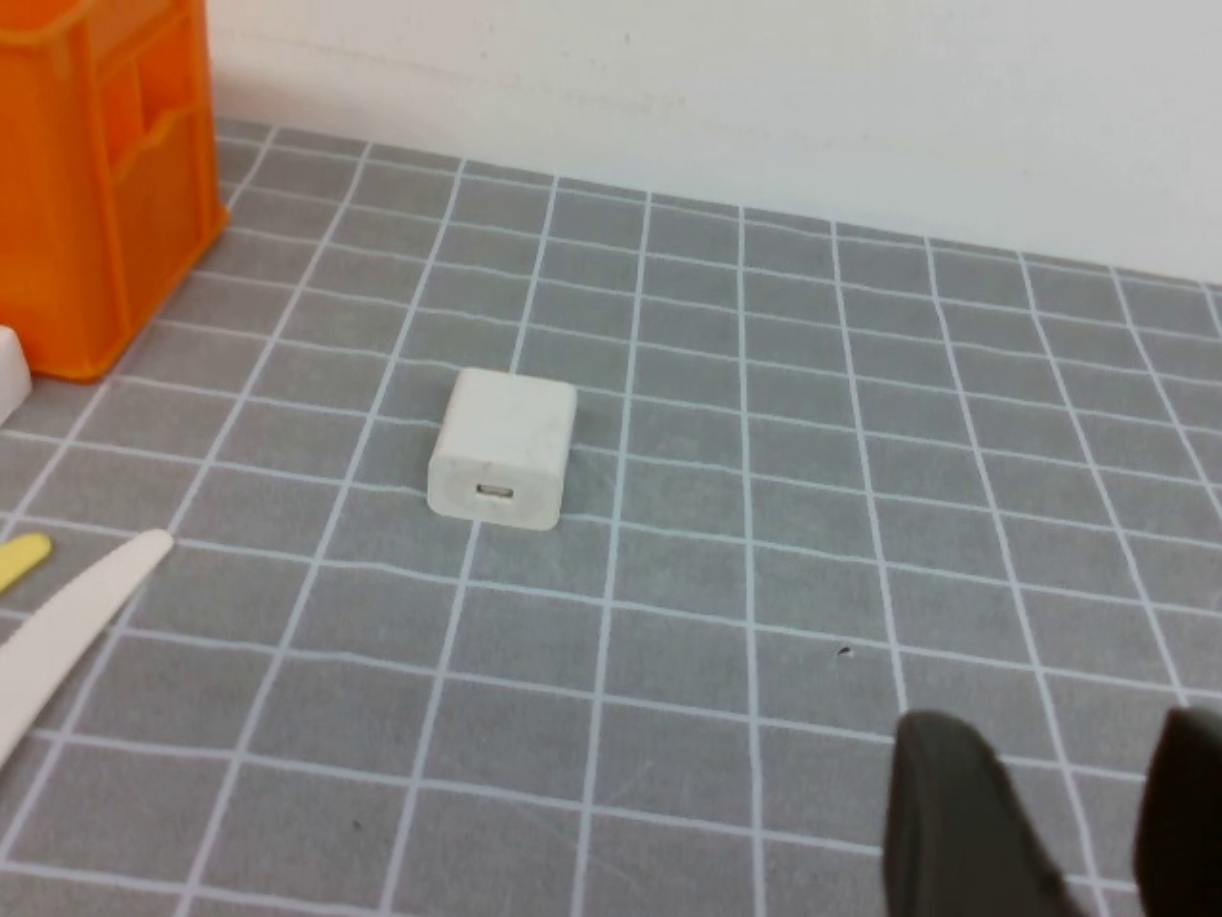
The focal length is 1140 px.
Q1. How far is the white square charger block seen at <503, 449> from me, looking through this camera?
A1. 390 millimetres

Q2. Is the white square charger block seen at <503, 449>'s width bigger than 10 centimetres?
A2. No

